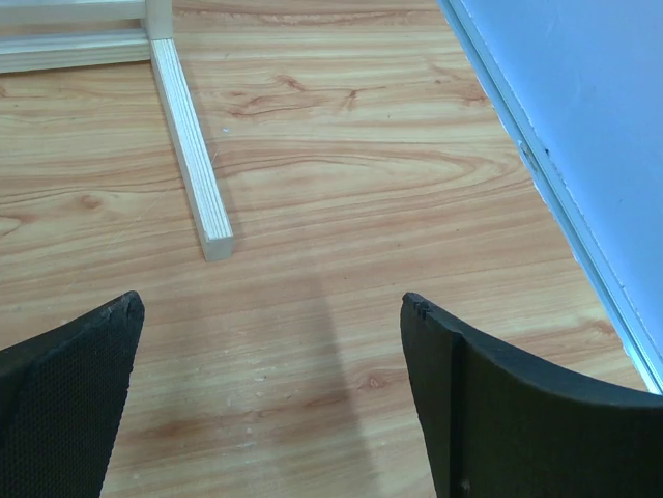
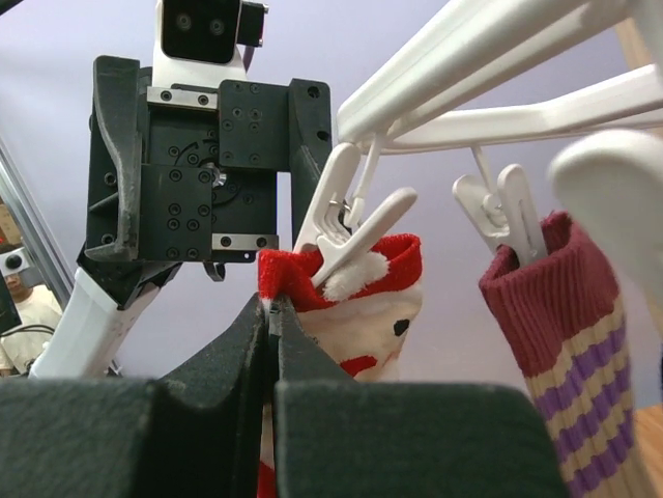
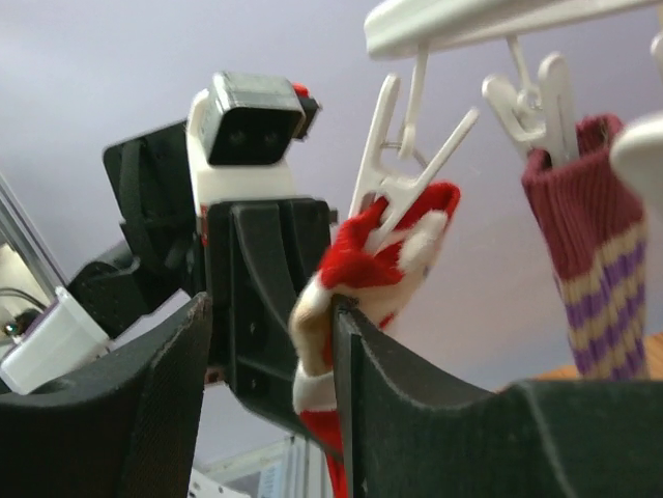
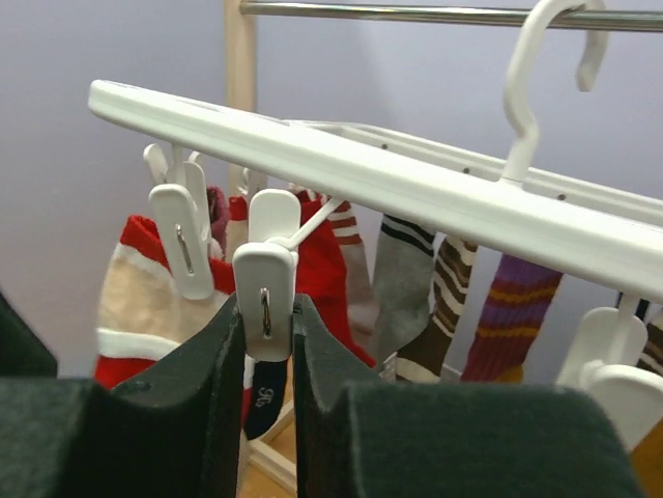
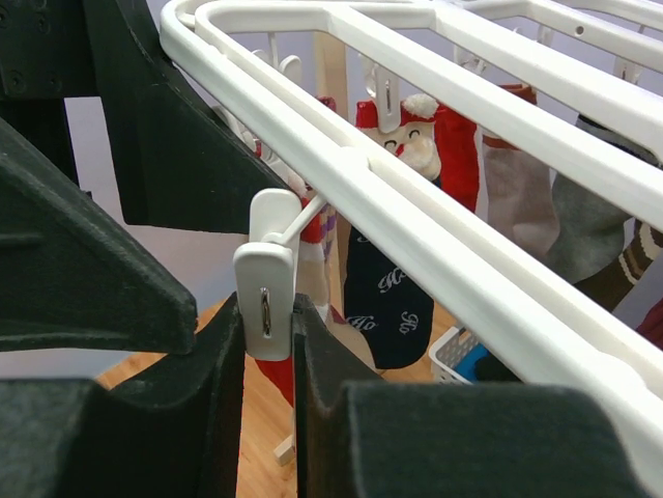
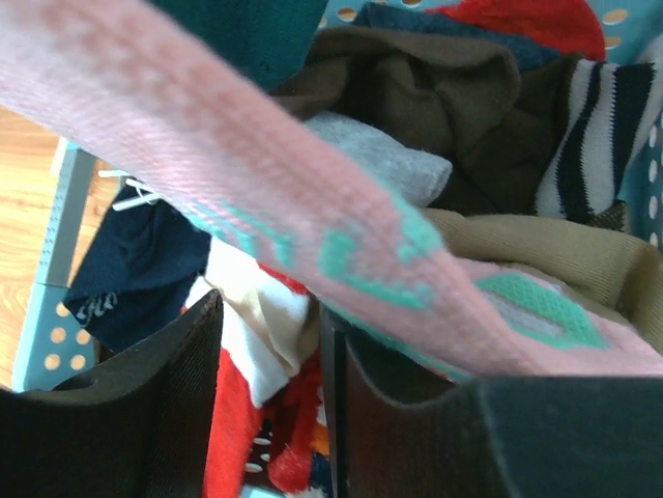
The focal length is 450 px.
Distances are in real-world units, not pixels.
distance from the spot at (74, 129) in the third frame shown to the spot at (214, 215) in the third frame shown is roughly 56.5 centimeters
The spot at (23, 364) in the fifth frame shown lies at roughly 62.5 centimeters from the camera.
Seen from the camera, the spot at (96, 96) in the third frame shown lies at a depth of 61.9 centimeters.
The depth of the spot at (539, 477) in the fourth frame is 3.2 centimeters.
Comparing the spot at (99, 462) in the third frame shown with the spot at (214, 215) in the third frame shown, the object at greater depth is the spot at (214, 215) in the third frame shown.
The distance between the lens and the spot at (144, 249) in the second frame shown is 21.4 centimeters.
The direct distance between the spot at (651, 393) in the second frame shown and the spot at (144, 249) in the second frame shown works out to 77.9 centimeters.
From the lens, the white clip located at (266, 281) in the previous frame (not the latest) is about 12.0 centimeters away.
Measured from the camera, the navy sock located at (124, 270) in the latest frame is 22.3 centimeters away.
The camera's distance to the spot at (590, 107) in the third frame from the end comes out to 53.8 centimeters.
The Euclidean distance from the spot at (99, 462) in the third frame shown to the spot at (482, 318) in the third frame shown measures 71.6 centimeters.
